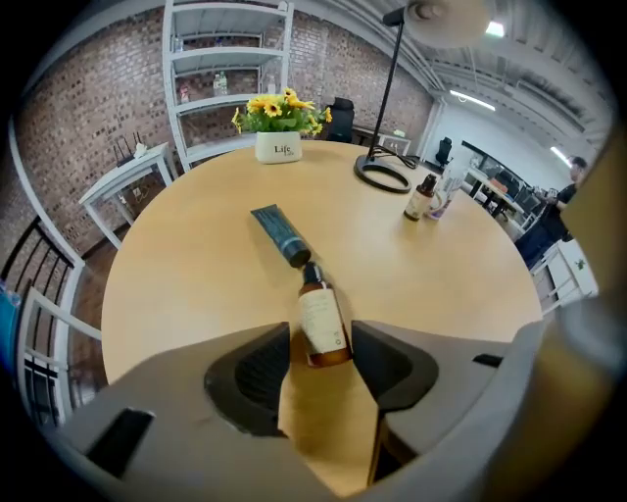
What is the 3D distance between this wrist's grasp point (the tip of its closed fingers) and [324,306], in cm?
0.7

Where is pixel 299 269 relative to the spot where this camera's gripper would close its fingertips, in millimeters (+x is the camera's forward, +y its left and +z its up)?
(39, 26, 30)

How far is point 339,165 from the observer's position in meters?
0.37

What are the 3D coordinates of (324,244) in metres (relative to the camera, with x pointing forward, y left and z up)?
(0.175, -0.009, 0.003)

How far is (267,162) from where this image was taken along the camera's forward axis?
0.34 m

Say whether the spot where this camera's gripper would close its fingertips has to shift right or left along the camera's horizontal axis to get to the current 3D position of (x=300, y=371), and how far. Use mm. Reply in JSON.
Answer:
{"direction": "left", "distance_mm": 20}

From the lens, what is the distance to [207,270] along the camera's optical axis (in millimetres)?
137

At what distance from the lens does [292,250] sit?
13.9 centimetres

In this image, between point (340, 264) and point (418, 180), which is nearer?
point (340, 264)

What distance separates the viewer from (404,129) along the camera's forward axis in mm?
3035

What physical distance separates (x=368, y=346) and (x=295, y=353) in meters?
0.06

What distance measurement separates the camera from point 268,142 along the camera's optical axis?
30.6 centimetres

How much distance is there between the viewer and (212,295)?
0.12 m

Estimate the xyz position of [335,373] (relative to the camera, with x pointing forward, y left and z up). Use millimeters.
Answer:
(90, -14, -95)

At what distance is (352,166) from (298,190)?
0.22m

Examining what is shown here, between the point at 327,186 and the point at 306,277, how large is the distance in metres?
0.21

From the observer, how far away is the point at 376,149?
1.666ft

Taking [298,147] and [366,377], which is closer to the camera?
[366,377]

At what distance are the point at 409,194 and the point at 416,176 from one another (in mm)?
202

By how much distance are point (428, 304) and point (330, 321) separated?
4.53 inches

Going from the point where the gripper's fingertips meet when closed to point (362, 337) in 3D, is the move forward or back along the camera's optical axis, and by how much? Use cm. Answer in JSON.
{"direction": "back", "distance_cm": 2.9}

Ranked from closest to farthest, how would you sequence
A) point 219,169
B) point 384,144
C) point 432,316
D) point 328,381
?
point 328,381
point 432,316
point 219,169
point 384,144

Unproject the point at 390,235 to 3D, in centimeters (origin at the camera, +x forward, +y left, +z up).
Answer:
(19.7, -10.4, 1.6)

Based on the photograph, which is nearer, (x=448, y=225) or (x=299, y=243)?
(x=299, y=243)

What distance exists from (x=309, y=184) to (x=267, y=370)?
28.4 centimetres

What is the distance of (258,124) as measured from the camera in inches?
11.30

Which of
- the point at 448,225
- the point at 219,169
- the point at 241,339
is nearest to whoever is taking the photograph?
the point at 241,339
